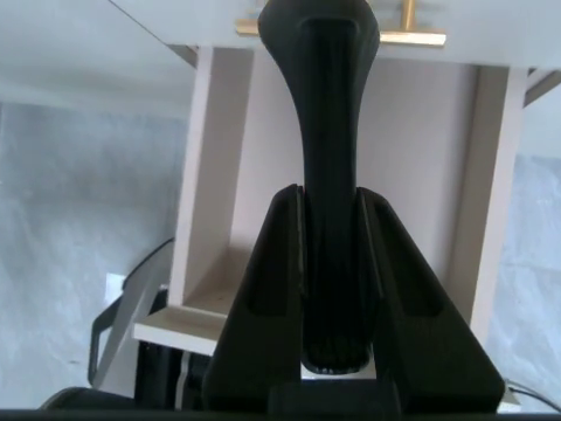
- Give me the depth of point (171,40).
- Approximately 37.6cm
- Give me the depth of point (60,329).
- Approximately 122.0cm
- Give me the depth of point (77,304).
- Approximately 119.5cm
- Give me the depth of point (501,94).
- Approximately 40.7cm
- Give me the depth of point (208,234).
- Approximately 50.3cm
- Give me the depth of point (32,197).
- Approximately 118.6cm
- Is the gap between the camera and point (531,25) smaller than 60cm? True or false?
- True
